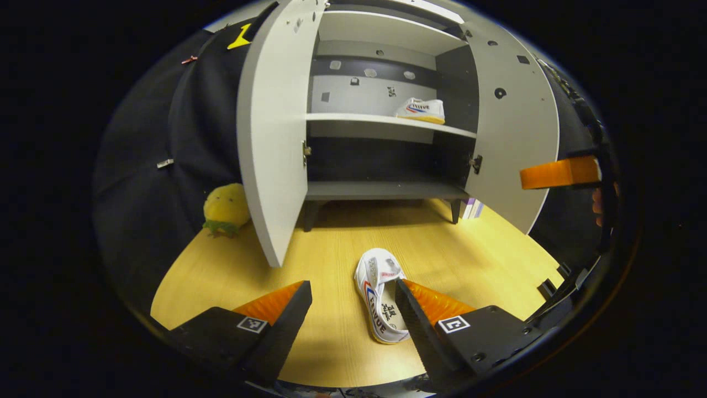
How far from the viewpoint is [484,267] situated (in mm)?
326

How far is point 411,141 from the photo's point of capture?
63.8cm

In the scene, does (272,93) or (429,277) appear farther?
(429,277)

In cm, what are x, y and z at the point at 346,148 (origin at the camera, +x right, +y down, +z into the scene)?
(-2.5, -22.2, 62.6)

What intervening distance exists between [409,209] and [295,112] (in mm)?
494

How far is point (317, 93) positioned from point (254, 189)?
0.583 metres

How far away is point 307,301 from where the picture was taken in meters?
0.130

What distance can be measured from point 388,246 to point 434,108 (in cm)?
41.5

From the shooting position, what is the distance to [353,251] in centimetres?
39.7

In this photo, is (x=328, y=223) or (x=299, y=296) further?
(x=328, y=223)

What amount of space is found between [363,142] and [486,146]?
0.426 m

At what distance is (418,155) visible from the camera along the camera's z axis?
2.183 feet

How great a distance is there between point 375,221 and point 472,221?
36.0cm

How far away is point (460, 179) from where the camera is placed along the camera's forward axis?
1.563 ft

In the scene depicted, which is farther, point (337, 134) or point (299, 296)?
point (337, 134)

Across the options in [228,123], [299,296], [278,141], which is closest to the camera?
[299,296]

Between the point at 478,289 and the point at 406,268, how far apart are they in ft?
0.603

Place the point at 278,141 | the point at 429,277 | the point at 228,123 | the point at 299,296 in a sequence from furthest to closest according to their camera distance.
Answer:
the point at 228,123 > the point at 429,277 > the point at 278,141 > the point at 299,296

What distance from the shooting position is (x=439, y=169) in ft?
1.969

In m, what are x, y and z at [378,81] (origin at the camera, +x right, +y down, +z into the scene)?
(0.094, -0.514, 0.520)

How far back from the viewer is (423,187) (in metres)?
0.469

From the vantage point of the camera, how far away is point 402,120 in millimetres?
348

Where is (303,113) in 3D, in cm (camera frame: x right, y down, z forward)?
(-9.9, -19.8, 30.2)
